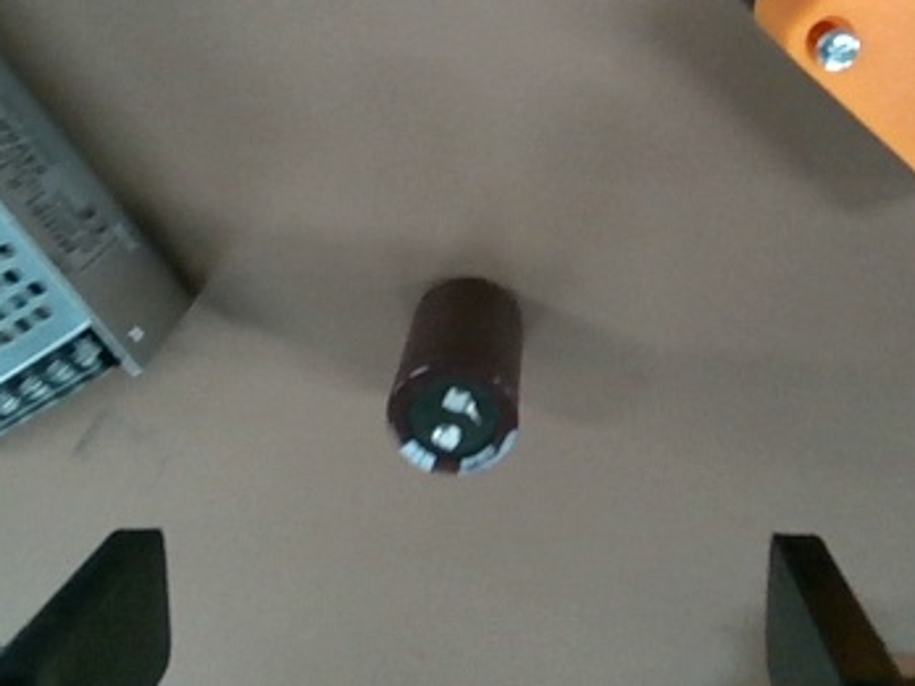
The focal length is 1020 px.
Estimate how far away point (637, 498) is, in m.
0.290
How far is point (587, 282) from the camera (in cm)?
26.6
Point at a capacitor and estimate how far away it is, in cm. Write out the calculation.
Pixel: (461, 358)
Edge pixels: (397, 372), (520, 380)
Size in pixels = sqrt((520 - 397)^2 + (380 - 372)^2) = 123 px
Actual size ≈ 2.8 cm
Depth = focal length * actual size / size in pixels = 1020 * 2.8 / 123 = 23.2 cm
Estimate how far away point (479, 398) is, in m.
0.226
